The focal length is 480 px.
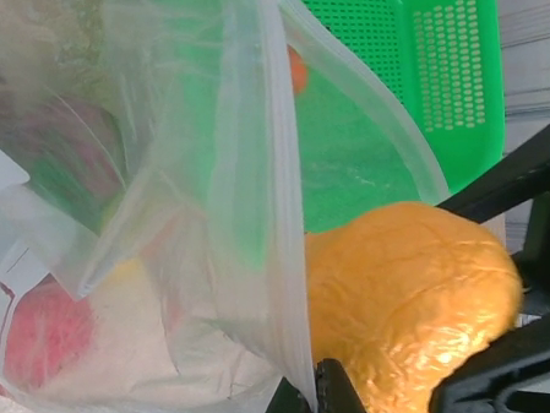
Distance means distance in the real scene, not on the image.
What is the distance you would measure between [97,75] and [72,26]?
3.5 centimetres

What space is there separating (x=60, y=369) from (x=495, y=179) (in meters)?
0.316

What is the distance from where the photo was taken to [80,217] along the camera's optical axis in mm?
331

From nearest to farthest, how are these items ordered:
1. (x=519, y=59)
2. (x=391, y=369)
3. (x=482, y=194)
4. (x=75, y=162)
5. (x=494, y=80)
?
(x=391, y=369) → (x=482, y=194) → (x=75, y=162) → (x=494, y=80) → (x=519, y=59)

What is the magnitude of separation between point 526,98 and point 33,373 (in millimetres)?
736

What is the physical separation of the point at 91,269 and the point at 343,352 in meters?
0.269

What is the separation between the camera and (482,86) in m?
0.498

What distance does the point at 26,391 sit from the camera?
1.064ft

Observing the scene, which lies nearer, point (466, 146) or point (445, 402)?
point (445, 402)

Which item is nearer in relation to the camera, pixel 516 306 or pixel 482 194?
pixel 516 306

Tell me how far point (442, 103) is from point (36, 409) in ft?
1.578

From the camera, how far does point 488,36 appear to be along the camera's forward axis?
19.02 inches

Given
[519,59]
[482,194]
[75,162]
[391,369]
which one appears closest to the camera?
[391,369]

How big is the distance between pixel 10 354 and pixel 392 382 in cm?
29.8

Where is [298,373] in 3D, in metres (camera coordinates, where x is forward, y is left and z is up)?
(0.082, -0.004, -0.029)

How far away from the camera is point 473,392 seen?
95mm

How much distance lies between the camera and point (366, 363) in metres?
0.096

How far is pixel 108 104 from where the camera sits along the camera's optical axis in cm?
34.6

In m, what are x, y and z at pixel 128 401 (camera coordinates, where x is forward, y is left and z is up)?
(0.365, 0.111, -0.148)

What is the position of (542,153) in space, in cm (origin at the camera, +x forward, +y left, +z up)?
(13.2, -7.6, 1.5)

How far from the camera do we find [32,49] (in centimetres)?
32.2

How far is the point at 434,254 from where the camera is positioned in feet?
0.322

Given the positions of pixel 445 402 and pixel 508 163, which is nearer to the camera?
pixel 445 402
